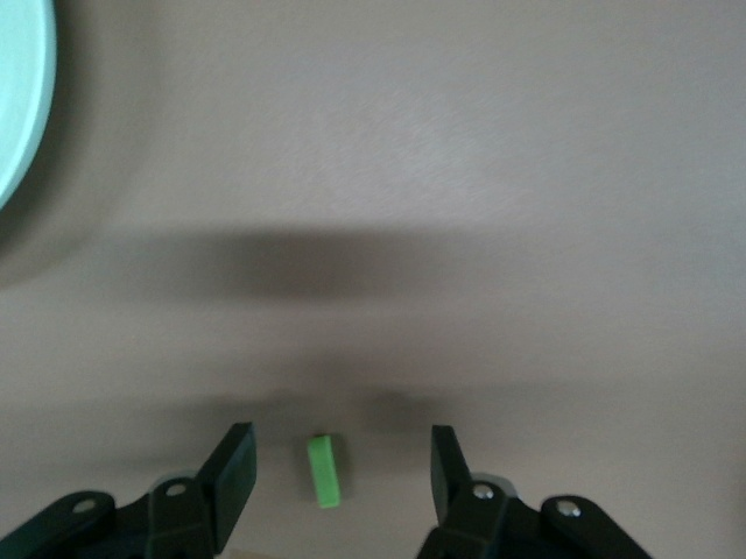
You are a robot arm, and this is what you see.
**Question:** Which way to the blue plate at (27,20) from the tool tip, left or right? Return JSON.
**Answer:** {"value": "left"}

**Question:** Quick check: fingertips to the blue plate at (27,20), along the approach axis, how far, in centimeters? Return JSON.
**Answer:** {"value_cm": 1.4}

